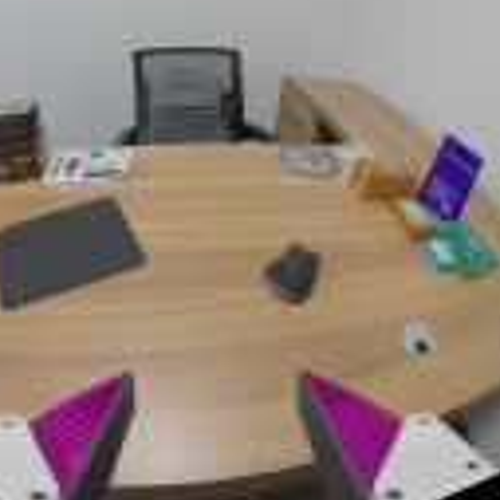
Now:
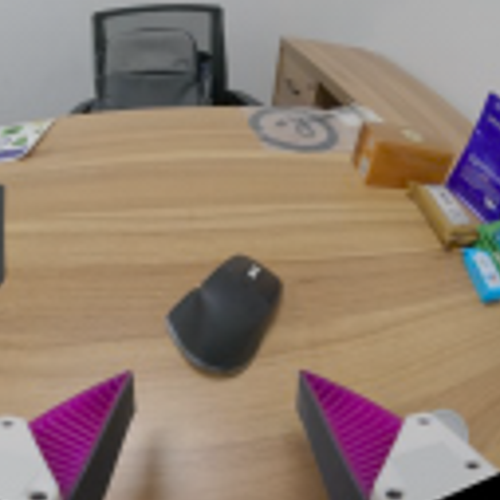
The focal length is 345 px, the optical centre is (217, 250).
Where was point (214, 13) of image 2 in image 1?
[234, 56]
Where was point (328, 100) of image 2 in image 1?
[328, 135]
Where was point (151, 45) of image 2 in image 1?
[187, 85]
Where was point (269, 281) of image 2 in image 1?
[315, 255]
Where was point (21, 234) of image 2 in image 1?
[147, 231]
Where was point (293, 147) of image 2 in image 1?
[310, 175]
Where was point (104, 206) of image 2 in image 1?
[201, 214]
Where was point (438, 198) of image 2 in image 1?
[408, 208]
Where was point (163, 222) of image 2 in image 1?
[243, 224]
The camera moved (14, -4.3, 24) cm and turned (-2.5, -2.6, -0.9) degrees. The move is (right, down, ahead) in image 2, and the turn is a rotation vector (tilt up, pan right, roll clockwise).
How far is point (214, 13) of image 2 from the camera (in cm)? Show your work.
Match in image 1: (234, 56)
Lens distortion: too large to triangulate
Depth ≈ 92.5 cm
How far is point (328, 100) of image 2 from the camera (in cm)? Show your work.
Match in image 1: (328, 135)
Lens distortion: too large to triangulate
Depth ≈ 95.4 cm
